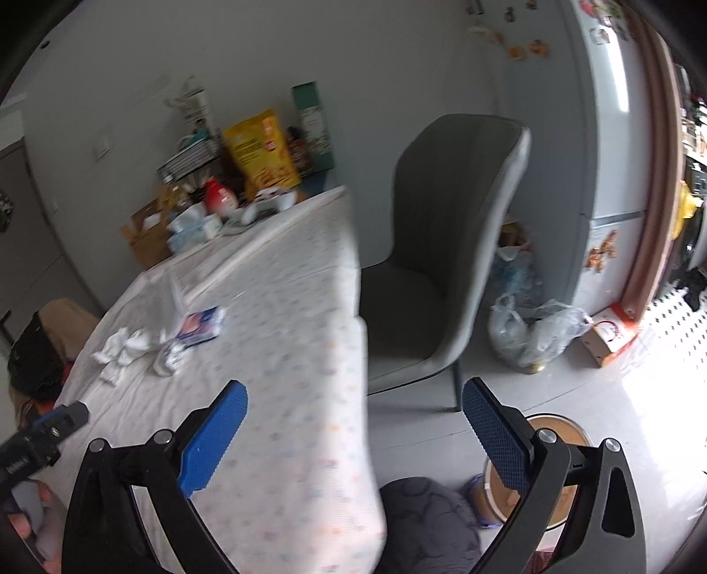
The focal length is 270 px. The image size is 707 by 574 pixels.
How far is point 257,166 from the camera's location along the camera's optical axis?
2.505 ft

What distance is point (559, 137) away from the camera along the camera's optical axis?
55.1 centimetres

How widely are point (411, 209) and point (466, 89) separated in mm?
661

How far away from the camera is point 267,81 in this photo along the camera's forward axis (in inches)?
29.11

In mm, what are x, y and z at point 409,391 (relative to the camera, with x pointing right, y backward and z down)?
(213, -978, 336)

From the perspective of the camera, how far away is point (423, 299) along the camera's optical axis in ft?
2.309

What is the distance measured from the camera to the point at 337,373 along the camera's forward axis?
9.67 inches

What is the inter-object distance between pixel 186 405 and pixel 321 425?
16.5 cm

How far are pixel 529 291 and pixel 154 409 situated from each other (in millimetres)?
1175

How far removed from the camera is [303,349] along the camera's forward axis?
27.1 centimetres

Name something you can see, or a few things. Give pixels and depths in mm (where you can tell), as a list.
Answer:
- grey chair (446, 247): 633 mm
- carton (612, 334)
- dark cushion (429, 526): 233 mm
- round bin (570, 428): 367 mm
- tissues (124, 349): 295 mm
- fridge (619, 132)

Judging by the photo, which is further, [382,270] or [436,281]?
[382,270]

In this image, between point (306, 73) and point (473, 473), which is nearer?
point (473, 473)

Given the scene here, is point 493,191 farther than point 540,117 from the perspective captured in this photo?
No

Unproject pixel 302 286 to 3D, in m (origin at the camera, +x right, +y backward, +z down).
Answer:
(-0.068, -0.360, -0.022)

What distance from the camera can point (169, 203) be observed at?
2.097ft

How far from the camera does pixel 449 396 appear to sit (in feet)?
3.001

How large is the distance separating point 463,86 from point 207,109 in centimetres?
100.3
